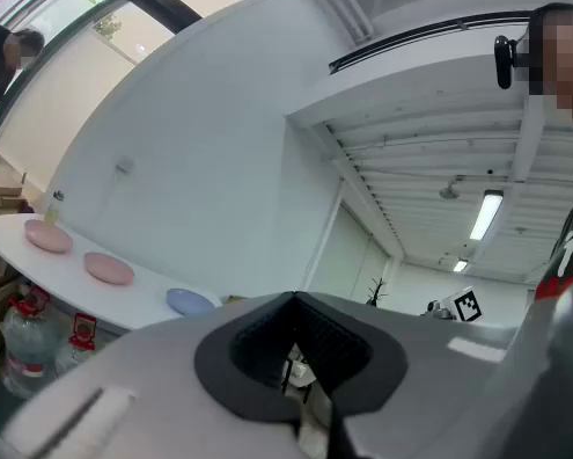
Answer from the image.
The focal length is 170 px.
> How far does the camera sit from the blue plate at (190, 300)?
83.9 centimeters or so.
> What distance separates the blue plate at (190, 300) from pixel (359, 269)?
That's roughly 327.8 centimeters.
> Need depth of pixel (190, 311) from the camera.
Roughly 75.6 centimeters.
> How far is pixel (418, 99) from where the picture was taken?
Approximately 98.3 centimeters.
> I need the actual distance from pixel (418, 99) to pixel (191, 299), not the on-screen one.
Best guess: 215.9 centimeters.
> Let me know how far beyond pixel (211, 179) pixel (359, 269) sits along the viewing direction.
Depth difference is 222.2 centimeters.
